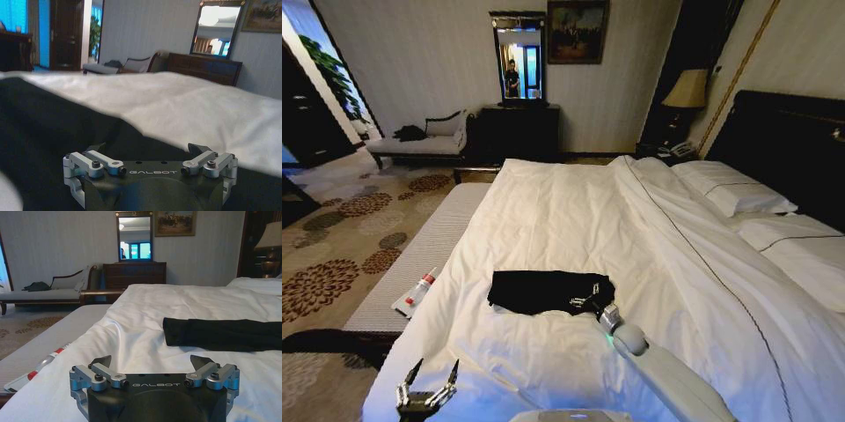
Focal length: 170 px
**I want to know how far the spot at (90, 174) is from the camera. Answer in a sentence.**
The spot at (90, 174) lies at roughly 0.12 metres from the camera.

**When you look at this picture and think about how far things are from the camera, which would you say is nearer, the spot at (226, 55) or the black cloth at (44, 118)? Answer in a sentence.**
The nearer to the camera, of the spot at (226, 55) and the black cloth at (44, 118), is the black cloth at (44, 118).

**In this picture, how far from the camera is the spot at (249, 84)? Answer in a sentence.**
The spot at (249, 84) appears at a camera distance of 2.85 metres.

**What depth would a depth sensor at the camera report for the spot at (266, 89)? Answer in a sentence.**
The estimated depth of the spot at (266, 89) from the camera is 2.74 metres.

**If you stretched a string from the black cloth at (44, 118) straight to the spot at (255, 83), how long would it be? Answer in a sentence.**
The 3D distance between the black cloth at (44, 118) and the spot at (255, 83) comes to 3.29 metres.

**For this image, determine the depth of the spot at (255, 83). Answer in a sentence.**
From where the picture was taken, the spot at (255, 83) is about 2.80 metres away.

